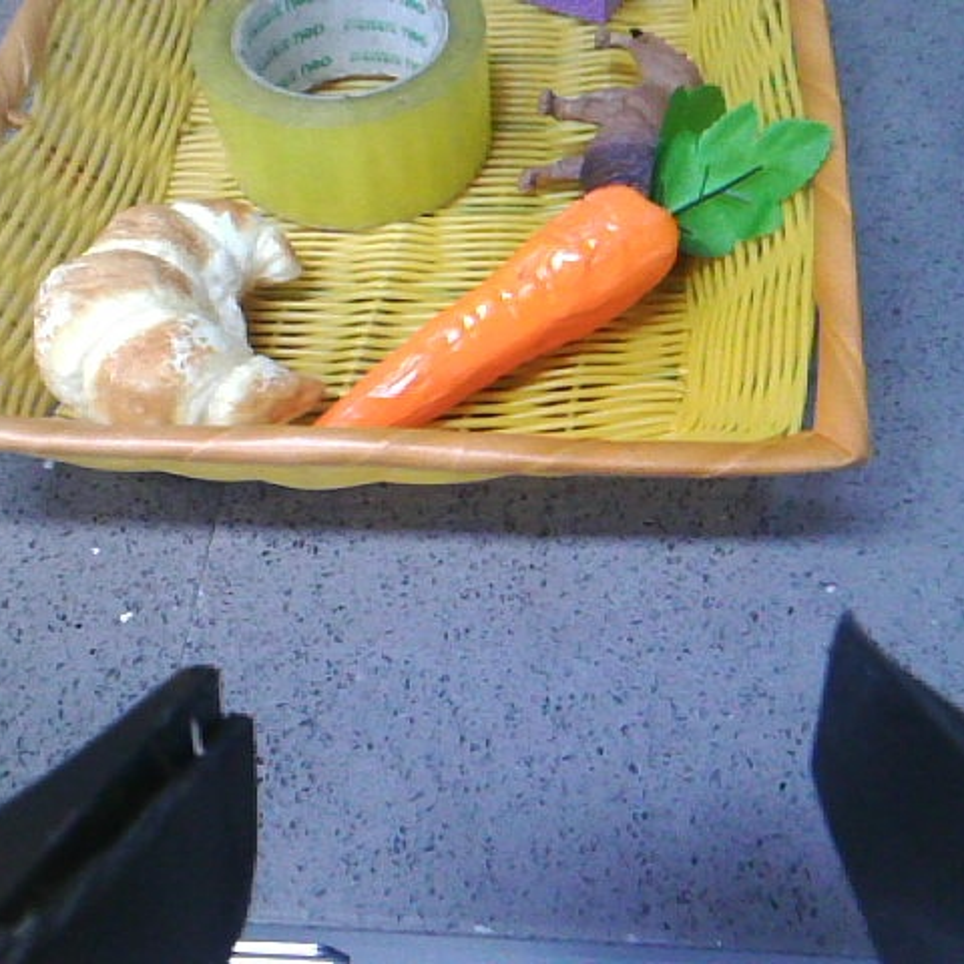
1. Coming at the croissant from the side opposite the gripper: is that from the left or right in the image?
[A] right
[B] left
B
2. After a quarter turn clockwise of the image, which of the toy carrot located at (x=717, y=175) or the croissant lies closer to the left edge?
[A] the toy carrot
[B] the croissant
B
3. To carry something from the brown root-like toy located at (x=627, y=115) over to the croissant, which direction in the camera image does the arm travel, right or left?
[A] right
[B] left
B
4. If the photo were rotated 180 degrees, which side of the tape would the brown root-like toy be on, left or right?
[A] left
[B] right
A
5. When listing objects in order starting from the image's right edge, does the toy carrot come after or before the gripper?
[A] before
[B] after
A
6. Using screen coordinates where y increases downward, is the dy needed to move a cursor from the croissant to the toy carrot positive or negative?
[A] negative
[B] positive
A
